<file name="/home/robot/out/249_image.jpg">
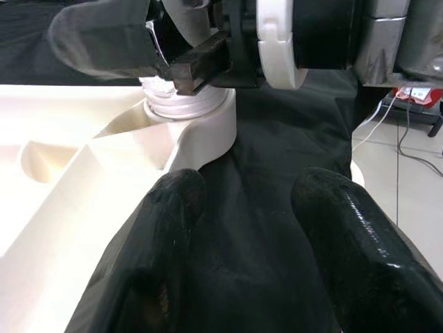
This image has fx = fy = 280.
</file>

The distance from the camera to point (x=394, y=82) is 93 mm.
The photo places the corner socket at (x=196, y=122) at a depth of 141 mm.
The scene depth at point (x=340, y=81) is 208 mm.
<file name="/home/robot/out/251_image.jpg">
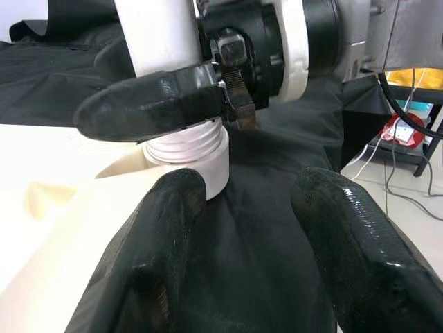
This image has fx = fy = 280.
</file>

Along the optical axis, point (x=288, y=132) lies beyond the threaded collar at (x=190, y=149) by 76 mm.
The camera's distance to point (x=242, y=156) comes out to 201 mm.
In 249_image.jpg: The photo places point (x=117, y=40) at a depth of 101 mm.
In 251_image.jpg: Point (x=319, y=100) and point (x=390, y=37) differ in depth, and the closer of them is point (x=390, y=37).
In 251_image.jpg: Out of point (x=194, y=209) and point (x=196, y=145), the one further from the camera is point (x=196, y=145).
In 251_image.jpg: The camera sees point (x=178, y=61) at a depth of 117 mm.
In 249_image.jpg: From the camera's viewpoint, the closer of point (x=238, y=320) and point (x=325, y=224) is point (x=325, y=224).
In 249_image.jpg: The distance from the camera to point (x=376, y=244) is 59 mm.
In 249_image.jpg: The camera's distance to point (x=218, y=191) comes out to 145 mm.
